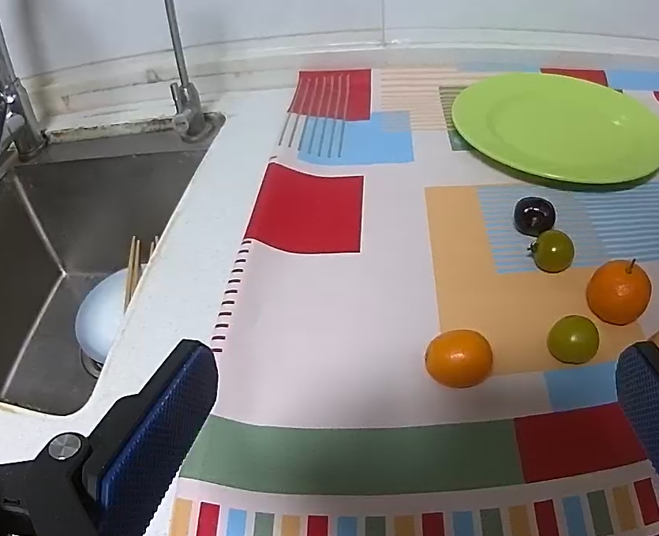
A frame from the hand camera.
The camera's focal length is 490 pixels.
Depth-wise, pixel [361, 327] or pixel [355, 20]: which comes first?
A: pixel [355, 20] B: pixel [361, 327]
B
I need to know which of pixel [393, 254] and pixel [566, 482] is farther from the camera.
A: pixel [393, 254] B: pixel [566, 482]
A
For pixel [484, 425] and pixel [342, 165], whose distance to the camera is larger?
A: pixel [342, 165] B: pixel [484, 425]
A
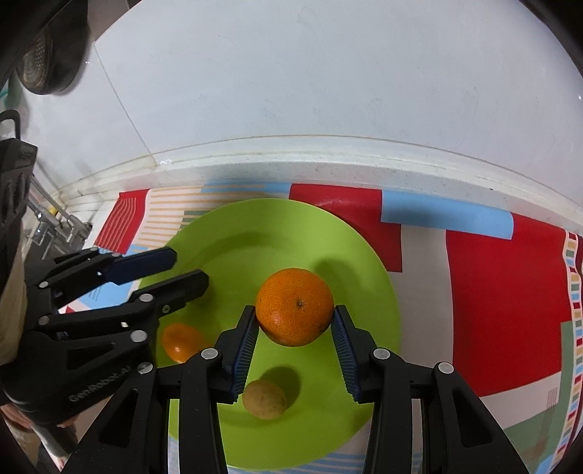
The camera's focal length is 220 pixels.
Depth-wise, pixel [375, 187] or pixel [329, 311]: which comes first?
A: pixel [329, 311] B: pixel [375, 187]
A
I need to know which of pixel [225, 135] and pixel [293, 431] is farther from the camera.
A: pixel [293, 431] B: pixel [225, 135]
B
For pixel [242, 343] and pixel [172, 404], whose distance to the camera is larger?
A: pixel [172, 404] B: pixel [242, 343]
A
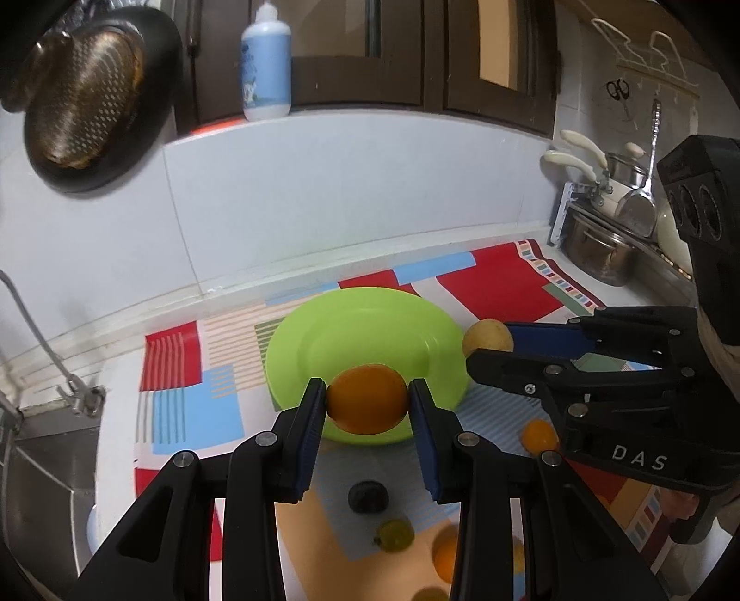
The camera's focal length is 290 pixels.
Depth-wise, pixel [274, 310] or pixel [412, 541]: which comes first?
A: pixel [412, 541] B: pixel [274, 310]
A
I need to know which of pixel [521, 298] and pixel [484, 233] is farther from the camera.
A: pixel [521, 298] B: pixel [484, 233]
B
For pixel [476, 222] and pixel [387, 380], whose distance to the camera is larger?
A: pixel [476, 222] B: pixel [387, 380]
A
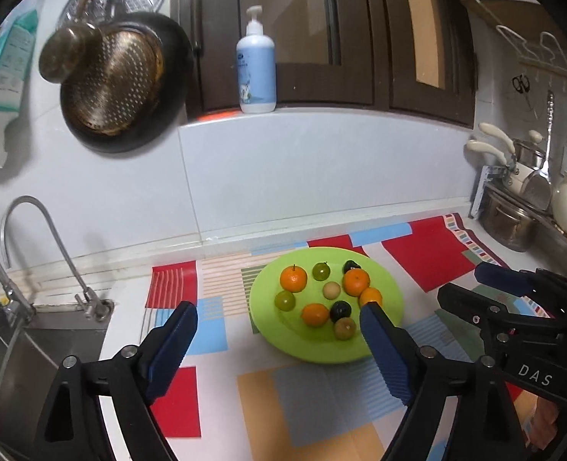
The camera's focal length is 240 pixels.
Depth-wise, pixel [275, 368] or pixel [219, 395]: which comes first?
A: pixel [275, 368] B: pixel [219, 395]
B
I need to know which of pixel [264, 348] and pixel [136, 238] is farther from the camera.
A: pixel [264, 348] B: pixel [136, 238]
B
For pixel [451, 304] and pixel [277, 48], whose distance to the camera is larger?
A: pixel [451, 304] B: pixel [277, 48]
B
